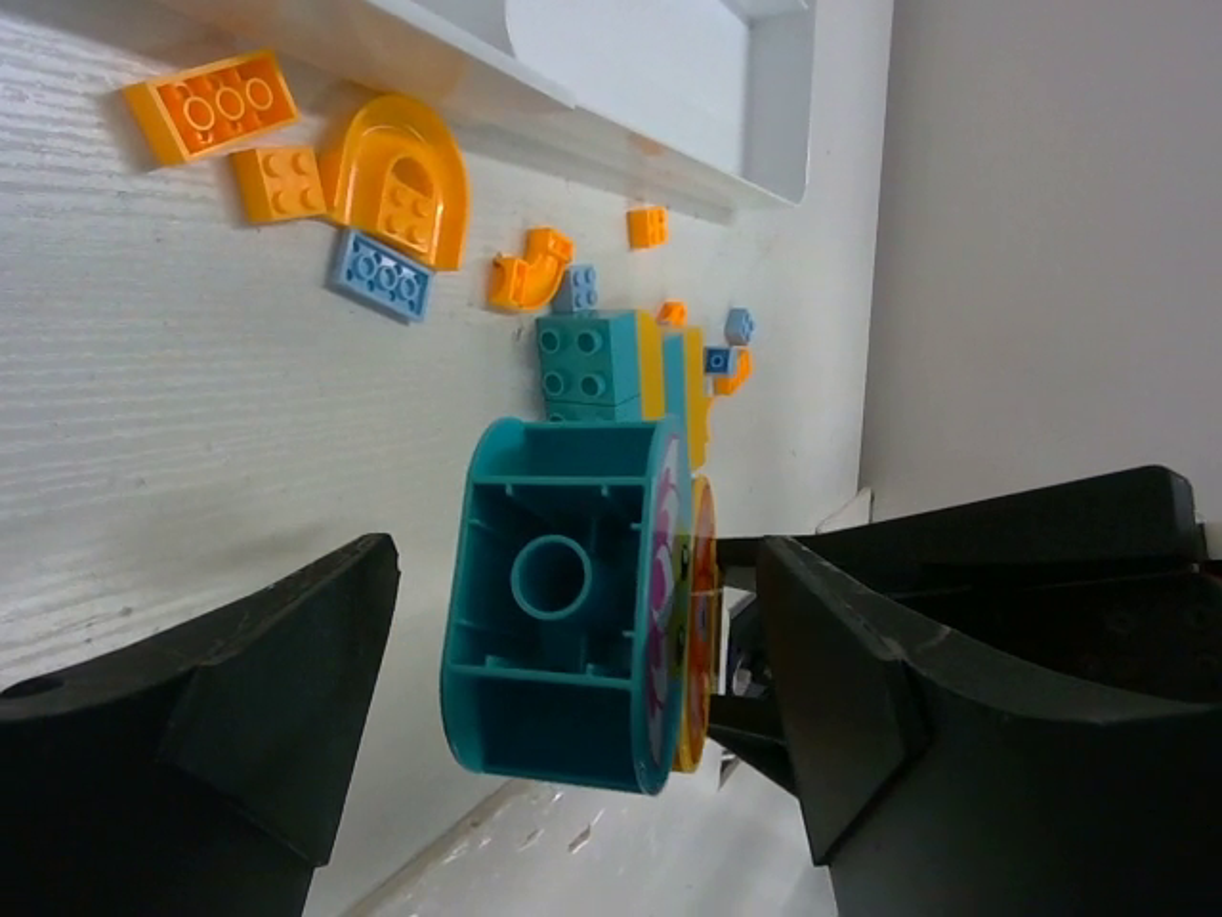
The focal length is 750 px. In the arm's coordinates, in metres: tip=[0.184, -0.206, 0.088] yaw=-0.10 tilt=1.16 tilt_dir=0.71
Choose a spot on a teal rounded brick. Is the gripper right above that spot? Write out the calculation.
Teal rounded brick: at (560, 597)
Where the gripper would land: (585, 550)
Offset right in the picture ≈ -0.019 m
Offset up in the picture ≈ -0.002 m
Picture right, in the arm's axes = (cos(yaw), sin(yaw)) = (cos(-0.10), sin(-0.10)) = (0.995, -0.100)
Picture up, in the arm's axes = (-sin(yaw), cos(yaw)) = (0.100, 0.995)
Move = offset right × picture right + offset up × picture up = -0.019 × (0.995, -0.100) + (-0.002) × (0.100, 0.995) = (-0.019, 0.000) m
New position = tip + move = (0.184, -0.206) + (-0.019, 0.000) = (0.165, -0.206) m
Distance to move = √((-0.019)² + 0.000²) = 0.019 m
Lined up (within 0.02 m)? 0.019 < 0.02, so yes
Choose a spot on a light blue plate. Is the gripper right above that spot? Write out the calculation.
Light blue plate: at (382, 277)
Where the gripper would land: (585, 550)
Offset right in the picture ≈ 0.028 m, ignoring height (the point only appears left of the landing spot because of the viewpoint)
Offset up in the picture ≈ 0.060 m
Picture right, in the arm's axes = (cos(yaw), sin(yaw)) = (cos(-0.10), sin(-0.10)) = (0.995, -0.100)
Picture up, in the arm's axes = (-sin(yaw), cos(yaw)) = (0.100, 0.995)
Move = offset right × picture right + offset up × picture up = 0.028 × (0.995, -0.100) + 0.060 × (0.100, 0.995) = (0.034, 0.057) m
New position = tip + move = (0.184, -0.206) + (0.034, 0.057) = (0.218, -0.149) m
Distance to move = √(0.034² + 0.057²) = 0.066 m
Lined up (within 0.02 m)? 0.066 ≥ 0.02, so no
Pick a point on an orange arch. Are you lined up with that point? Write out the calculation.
Orange arch: at (405, 176)
Where the gripper would land: (585, 550)
Offset right in the picture ≈ 0.035 m, ignoring height (the point only appears left of the landing spot because of the viewpoint)
Offset up in the picture ≈ 0.088 m
Picture right, in the arm's axes = (cos(yaw), sin(yaw)) = (cos(-0.10), sin(-0.10)) = (0.995, -0.100)
Picture up, in the arm's axes = (-sin(yaw), cos(yaw)) = (0.100, 0.995)
Move = offset right × picture right + offset up × picture up = 0.035 × (0.995, -0.100) + 0.088 × (0.100, 0.995) = (0.044, 0.084) m
New position = tip + move = (0.184, -0.206) + (0.044, 0.084) = (0.228, -0.122) m
Distance to move = √(0.044² + 0.084²) = 0.095 m
Lined up (within 0.02 m)? 0.095 ≥ 0.02, so no
